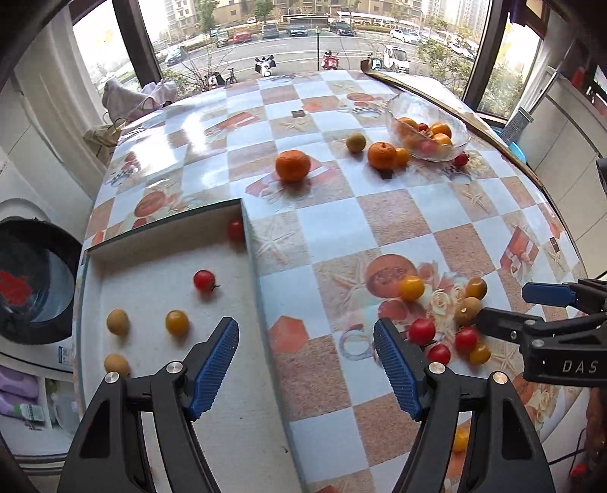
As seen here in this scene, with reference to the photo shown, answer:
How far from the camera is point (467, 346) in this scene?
15.6cm

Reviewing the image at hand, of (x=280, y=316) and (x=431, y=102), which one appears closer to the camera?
(x=280, y=316)

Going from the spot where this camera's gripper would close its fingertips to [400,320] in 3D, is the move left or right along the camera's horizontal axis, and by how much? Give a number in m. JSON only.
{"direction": "right", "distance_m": 0.081}

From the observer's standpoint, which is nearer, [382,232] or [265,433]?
[265,433]

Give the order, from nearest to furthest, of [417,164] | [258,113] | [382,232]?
[382,232] < [417,164] < [258,113]

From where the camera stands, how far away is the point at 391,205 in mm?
236

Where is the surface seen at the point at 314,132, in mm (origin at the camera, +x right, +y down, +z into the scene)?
(12, -177, 295)

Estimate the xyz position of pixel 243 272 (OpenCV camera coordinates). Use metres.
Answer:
(-0.056, 0.012, 0.205)

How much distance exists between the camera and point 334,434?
145 mm

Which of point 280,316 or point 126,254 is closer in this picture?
point 280,316

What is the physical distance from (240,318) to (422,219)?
0.207 m

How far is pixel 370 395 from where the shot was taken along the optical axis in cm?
15.9

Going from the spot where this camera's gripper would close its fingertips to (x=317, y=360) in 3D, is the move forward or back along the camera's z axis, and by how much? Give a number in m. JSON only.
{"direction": "forward", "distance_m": 0.043}

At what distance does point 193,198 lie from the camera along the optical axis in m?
0.250

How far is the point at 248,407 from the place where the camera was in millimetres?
153

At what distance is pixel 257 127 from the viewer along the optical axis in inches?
12.13

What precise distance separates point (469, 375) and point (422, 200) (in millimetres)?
193

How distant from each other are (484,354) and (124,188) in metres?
0.497

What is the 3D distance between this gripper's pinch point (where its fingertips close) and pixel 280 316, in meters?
0.064

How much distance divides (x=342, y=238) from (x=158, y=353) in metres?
0.205

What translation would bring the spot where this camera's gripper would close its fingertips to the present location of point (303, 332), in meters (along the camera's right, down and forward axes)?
(-0.002, 0.025, 0.053)

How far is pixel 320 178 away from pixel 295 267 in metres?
0.112

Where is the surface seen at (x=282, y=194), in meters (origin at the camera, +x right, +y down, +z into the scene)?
(-0.026, -0.070, 0.246)

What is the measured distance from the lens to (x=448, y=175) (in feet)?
0.847

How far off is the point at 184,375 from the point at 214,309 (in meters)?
0.127

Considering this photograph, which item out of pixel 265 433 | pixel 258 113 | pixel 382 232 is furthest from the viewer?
pixel 258 113

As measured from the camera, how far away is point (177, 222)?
0.671 feet
